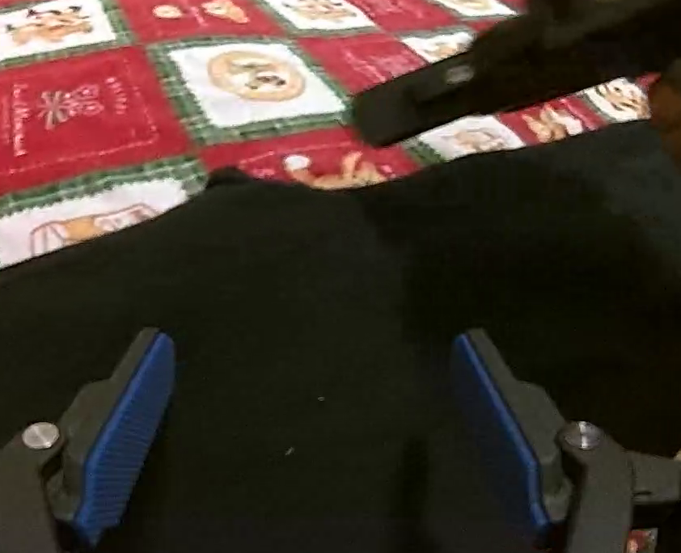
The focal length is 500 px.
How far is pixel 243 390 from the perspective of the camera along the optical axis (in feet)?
0.408

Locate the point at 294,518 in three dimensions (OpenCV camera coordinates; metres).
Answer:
(-0.010, 0.060, 0.111)

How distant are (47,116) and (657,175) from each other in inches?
12.76

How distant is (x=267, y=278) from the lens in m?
0.140

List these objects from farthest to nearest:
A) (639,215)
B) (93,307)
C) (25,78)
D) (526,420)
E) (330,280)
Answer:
(639,215) > (25,78) > (330,280) > (93,307) > (526,420)

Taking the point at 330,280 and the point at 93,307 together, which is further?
the point at 330,280

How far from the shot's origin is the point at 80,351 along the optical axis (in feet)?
0.375

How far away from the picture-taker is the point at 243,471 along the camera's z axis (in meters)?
0.114

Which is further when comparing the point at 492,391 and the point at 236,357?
the point at 236,357

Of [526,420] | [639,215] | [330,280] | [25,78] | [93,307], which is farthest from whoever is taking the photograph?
[639,215]

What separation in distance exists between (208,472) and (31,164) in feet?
0.430

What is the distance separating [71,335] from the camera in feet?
0.380

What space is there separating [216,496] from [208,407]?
2.3 centimetres

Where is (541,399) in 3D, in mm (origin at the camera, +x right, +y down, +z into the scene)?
(39, 25, 89)

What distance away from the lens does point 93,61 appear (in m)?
0.206

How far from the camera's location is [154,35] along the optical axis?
0.234 metres

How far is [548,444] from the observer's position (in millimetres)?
77

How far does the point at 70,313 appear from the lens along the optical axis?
0.119 m

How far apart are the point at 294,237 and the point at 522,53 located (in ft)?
0.278

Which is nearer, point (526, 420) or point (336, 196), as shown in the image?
point (526, 420)

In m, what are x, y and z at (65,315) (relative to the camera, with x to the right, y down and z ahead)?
(-0.073, 0.013, 0.118)

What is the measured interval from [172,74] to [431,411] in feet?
0.618

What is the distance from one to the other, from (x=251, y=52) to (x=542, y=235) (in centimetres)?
18.0
